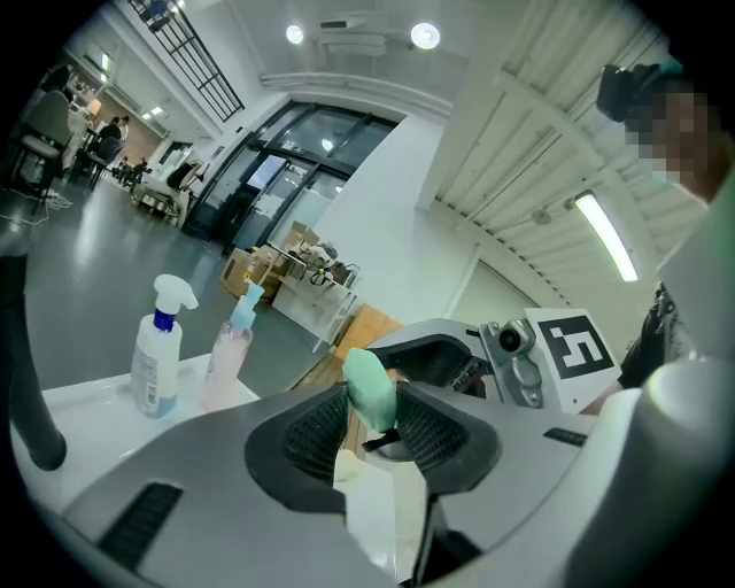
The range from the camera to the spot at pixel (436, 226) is 7.9 feet.
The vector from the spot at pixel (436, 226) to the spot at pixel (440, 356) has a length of 8.7 feet.
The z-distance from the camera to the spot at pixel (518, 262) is 7.3 feet.
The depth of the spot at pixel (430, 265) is 7.8 feet.
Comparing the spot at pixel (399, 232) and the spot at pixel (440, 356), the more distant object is the spot at pixel (399, 232).
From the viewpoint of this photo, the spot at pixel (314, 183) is 9.3 feet away.
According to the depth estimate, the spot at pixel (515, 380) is 0.3 feet from the camera.
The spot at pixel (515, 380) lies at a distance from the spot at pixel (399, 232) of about 8.3 feet.
